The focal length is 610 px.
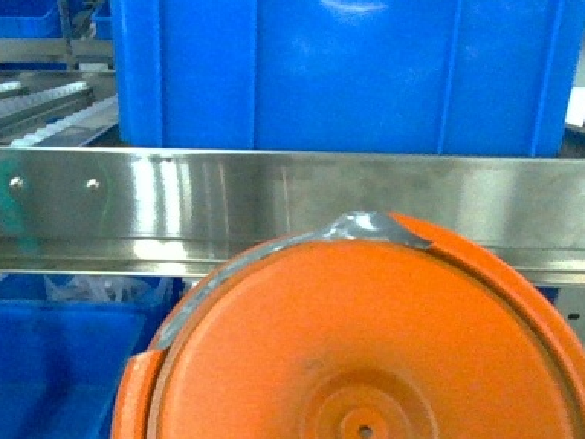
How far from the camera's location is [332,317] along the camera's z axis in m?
0.07

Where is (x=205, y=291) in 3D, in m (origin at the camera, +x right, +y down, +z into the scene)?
(-0.010, 0.008, 0.068)

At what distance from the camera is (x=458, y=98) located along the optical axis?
0.45 meters

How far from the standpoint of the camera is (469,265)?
6.8 cm

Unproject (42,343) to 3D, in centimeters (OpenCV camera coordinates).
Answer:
(-45.1, 22.2, 105.6)

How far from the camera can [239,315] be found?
65 millimetres

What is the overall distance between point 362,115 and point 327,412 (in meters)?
0.40

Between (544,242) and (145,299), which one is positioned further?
(145,299)

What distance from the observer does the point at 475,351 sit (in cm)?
6.6

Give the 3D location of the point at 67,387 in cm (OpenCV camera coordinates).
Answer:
(-41.1, 30.8, 107.1)

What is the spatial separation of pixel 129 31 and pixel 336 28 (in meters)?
0.14

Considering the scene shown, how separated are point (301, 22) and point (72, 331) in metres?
0.81

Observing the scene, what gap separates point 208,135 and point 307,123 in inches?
2.82

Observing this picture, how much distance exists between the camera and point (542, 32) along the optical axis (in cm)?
44.3

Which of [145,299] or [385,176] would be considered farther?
[145,299]

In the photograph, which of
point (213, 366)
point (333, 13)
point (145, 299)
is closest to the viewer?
point (213, 366)

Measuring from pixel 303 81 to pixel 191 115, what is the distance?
82 millimetres

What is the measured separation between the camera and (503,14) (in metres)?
0.44

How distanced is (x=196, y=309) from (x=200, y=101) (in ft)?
1.28

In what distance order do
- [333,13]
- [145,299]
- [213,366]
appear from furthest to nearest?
[145,299], [333,13], [213,366]

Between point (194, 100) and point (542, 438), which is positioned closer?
point (542, 438)

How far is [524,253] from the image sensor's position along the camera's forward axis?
0.48 m

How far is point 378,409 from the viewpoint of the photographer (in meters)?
0.06
